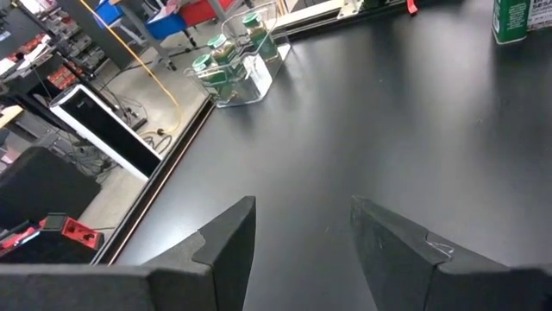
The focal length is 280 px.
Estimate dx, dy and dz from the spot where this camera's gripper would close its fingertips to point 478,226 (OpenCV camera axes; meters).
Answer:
(0.187, 0.049, 0.163)

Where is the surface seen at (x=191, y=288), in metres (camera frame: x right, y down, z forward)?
(-0.015, 0.022, 0.046)

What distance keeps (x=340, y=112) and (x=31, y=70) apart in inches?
122.06

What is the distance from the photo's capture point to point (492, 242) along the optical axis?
259 millimetres

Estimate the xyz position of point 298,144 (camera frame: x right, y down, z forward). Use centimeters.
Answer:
(3.4, -2.2, 46.5)

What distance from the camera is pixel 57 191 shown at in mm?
2190

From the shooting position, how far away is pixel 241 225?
78mm

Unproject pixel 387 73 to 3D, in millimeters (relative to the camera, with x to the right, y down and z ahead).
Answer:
(189, -145, 480)

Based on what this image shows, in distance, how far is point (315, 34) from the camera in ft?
2.277

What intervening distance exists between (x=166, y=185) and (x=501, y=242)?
0.531 meters

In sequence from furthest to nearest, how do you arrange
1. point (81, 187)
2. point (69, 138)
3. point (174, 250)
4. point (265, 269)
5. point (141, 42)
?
point (141, 42) → point (69, 138) → point (81, 187) → point (265, 269) → point (174, 250)

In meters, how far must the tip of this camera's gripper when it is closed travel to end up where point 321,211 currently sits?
0.263

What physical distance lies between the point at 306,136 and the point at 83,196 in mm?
2570

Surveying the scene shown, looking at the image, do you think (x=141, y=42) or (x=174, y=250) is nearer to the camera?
(x=174, y=250)

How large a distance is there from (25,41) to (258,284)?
3.245 metres

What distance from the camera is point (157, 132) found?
8.990 feet

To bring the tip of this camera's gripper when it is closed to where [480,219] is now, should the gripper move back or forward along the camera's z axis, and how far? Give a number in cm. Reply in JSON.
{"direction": "forward", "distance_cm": 16.6}

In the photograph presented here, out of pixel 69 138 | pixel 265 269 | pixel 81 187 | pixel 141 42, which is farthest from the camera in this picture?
pixel 141 42

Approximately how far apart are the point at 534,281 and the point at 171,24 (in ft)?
12.450

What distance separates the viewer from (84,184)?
7.800 feet

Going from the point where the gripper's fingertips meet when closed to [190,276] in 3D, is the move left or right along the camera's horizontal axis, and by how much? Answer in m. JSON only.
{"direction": "left", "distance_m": 0.025}

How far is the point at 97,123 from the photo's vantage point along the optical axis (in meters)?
1.260

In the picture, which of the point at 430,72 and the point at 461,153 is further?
the point at 430,72

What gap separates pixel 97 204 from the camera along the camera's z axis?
234.3 cm

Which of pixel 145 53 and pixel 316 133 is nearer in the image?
pixel 316 133

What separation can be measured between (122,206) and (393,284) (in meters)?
2.467

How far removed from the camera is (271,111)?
0.565 m
